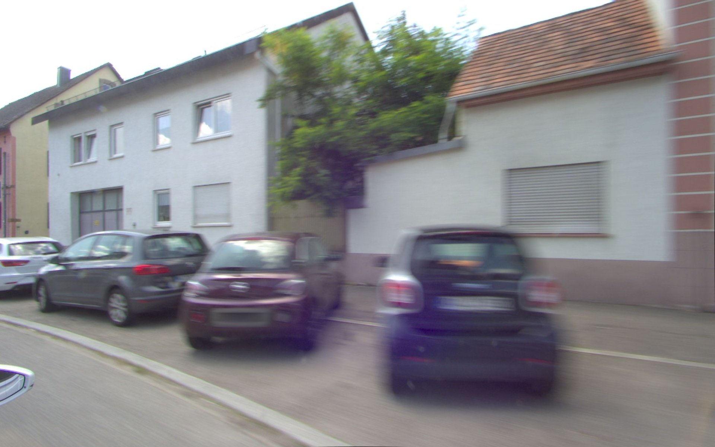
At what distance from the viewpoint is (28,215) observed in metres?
21.8

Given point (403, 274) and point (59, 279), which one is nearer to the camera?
point (403, 274)

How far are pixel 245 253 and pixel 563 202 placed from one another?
6.24 m

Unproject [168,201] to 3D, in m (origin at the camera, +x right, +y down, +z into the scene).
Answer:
(-7.39, -1.07, 14.24)

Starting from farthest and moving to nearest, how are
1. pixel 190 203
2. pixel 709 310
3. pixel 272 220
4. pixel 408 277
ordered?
pixel 190 203 → pixel 272 220 → pixel 709 310 → pixel 408 277

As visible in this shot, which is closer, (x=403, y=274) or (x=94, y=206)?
(x=403, y=274)

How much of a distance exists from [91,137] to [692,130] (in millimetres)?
21428

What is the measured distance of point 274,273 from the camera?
172 inches

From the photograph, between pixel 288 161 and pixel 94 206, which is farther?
pixel 94 206

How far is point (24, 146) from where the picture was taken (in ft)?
71.1

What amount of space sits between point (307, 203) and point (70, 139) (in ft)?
47.9

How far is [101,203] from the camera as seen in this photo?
1697 centimetres

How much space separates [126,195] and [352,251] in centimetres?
1109

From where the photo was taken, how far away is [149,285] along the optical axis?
585cm

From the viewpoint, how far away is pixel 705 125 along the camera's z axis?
6323 millimetres

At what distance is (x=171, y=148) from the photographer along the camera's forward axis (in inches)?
547

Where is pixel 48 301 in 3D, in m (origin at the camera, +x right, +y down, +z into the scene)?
(-6.07, 1.34, 7.19)

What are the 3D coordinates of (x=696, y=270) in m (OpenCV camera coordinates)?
(5.89, 0.67, 6.36)

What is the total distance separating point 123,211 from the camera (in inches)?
628

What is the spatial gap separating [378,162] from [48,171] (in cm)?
2375

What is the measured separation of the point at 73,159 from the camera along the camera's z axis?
17.6 meters

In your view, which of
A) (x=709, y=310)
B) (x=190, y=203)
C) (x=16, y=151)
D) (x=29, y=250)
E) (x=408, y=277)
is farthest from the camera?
(x=16, y=151)

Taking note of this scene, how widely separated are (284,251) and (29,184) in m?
25.6
